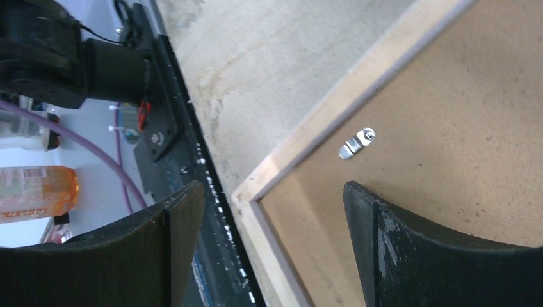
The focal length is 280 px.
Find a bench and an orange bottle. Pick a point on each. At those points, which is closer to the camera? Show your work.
Bench: pixel (256, 64), depth ~ 22.1 cm
Orange bottle: pixel (35, 190), depth ~ 49.4 cm
Comparison: 22.1 < 49.4
Closer: bench
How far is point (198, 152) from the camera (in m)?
0.272
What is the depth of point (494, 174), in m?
0.116
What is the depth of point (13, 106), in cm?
23.4
